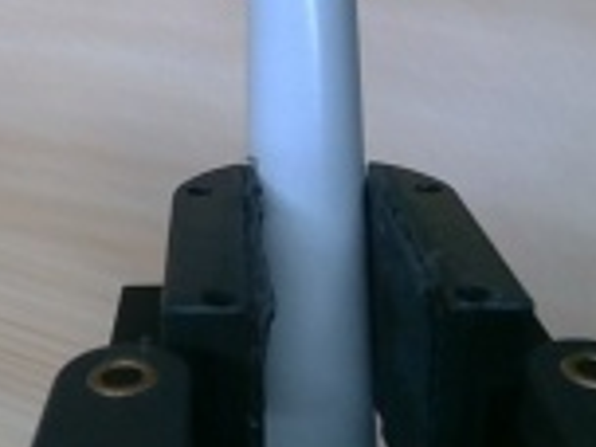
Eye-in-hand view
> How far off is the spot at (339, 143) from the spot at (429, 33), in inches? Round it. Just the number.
4
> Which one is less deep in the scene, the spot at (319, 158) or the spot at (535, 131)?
spot at (319, 158)
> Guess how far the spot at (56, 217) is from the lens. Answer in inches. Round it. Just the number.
7
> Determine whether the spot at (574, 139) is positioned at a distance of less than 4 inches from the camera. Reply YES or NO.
NO
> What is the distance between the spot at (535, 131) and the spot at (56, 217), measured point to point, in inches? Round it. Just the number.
4
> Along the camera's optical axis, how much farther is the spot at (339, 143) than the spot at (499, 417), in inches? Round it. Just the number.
1
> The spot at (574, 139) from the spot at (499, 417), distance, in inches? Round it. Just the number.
5
